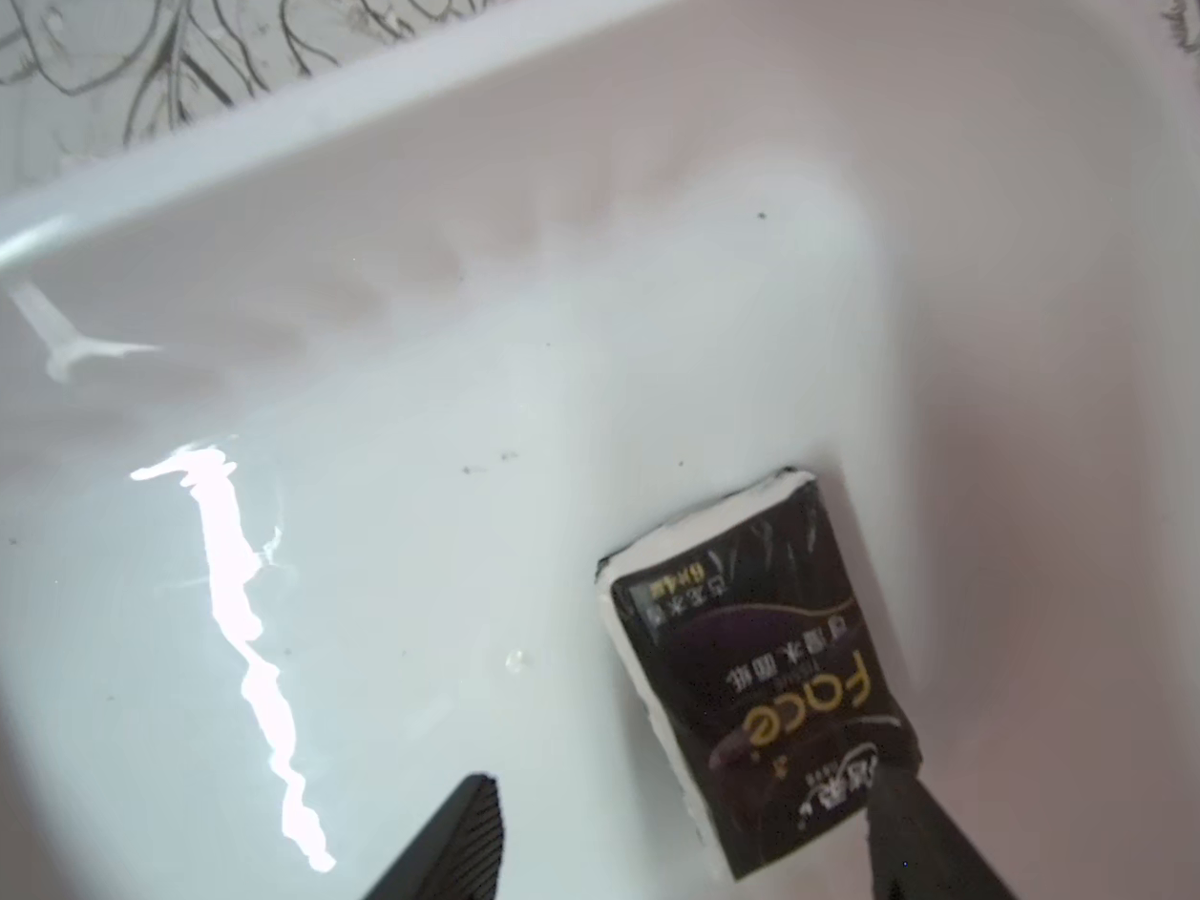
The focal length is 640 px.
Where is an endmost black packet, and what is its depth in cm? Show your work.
Position in the image: (732, 614)
Endpoints: (653, 722), (869, 625)
Apparent size = √((869 - 653)² + (722 - 625)²) = 237 px
Physical size ≈ 4.6 cm
Depth = focal length × physical size / apparent size = 640 × 4.6 / 237 = 12.4 cm
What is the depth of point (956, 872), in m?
0.074
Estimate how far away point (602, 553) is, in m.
0.140
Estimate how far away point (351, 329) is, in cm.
12.7
